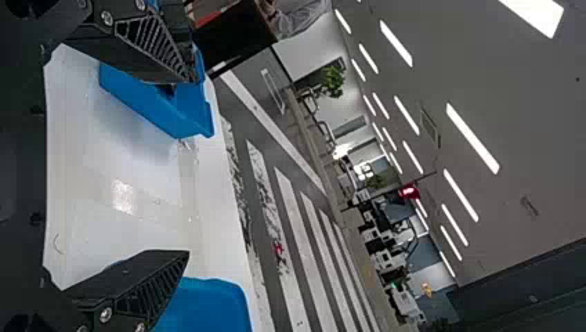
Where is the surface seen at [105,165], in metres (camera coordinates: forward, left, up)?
(0.428, 0.276, -0.001)

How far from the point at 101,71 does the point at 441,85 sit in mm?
4850

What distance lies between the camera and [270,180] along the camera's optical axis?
3693 mm

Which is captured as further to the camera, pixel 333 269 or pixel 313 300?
pixel 333 269

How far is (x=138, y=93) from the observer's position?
1.638ft

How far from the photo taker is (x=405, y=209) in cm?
950.5

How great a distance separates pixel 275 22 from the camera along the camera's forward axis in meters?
2.199

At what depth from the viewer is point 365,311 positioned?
522.2 centimetres

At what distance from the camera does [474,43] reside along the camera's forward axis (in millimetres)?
3236

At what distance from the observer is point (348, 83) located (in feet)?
27.096

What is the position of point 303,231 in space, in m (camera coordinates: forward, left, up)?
(3.957, -0.074, -0.883)

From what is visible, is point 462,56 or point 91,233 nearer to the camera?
point 91,233

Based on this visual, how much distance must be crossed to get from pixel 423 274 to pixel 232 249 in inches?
415.85

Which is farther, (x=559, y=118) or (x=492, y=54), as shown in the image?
(x=492, y=54)

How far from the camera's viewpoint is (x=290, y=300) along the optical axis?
2.632 m

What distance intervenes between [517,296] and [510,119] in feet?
8.499

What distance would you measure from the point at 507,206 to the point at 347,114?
4.865 m

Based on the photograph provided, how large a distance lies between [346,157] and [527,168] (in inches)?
209.29

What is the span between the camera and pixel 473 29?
10.318ft

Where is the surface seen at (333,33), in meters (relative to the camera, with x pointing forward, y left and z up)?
(7.930, -0.954, 3.467)

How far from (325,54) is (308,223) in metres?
5.364

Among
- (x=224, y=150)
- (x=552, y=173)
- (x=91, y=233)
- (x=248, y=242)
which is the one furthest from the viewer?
(x=552, y=173)

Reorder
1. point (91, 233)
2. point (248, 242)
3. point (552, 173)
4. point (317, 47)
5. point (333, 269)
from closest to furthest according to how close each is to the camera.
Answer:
point (91, 233) → point (248, 242) → point (552, 173) → point (333, 269) → point (317, 47)
